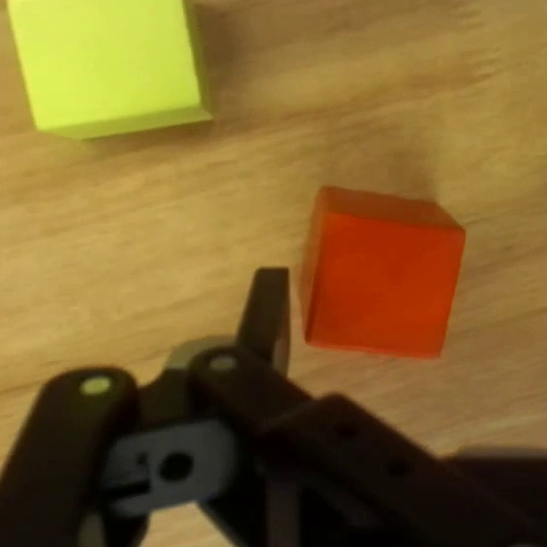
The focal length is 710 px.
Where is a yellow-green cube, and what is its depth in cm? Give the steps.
Location: (110, 53)
Edge pixels: (21, 70), (196, 40)
Apparent size = √((196 − 21)² + (70 − 40)²) = 178 px
True size ≈ 3.5 cm
Distance from the camera = focal length × true size ÷ apparent size = 710 × 3.5 ÷ 178 = 14.0 cm
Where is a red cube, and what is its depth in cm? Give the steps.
Location: (384, 280)
Edge pixels: (368, 352), (392, 195)
Apparent size = √((392 − 368)² + (352 − 195)²) = 159 px
True size ≈ 3.9 cm
Distance from the camera = focal length × true size ÷ apparent size = 710 × 3.9 ÷ 159 = 17.4 cm
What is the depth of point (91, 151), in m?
0.175
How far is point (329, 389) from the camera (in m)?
0.198
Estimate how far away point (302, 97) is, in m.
0.178
